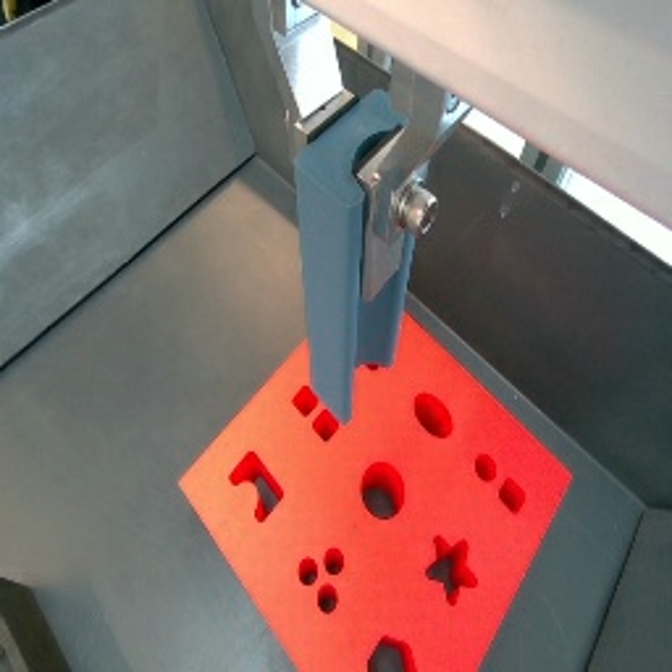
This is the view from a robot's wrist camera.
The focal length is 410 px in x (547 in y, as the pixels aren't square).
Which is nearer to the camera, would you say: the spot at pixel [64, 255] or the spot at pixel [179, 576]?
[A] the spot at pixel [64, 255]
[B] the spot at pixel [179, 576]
[B]
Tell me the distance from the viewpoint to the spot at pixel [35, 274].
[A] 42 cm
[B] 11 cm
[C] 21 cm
[A]
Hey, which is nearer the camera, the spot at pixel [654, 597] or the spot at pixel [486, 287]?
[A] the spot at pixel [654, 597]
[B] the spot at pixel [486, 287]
[A]
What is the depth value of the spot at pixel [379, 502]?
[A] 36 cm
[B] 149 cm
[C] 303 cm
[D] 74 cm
[A]
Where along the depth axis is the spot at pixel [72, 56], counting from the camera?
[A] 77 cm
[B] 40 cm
[B]
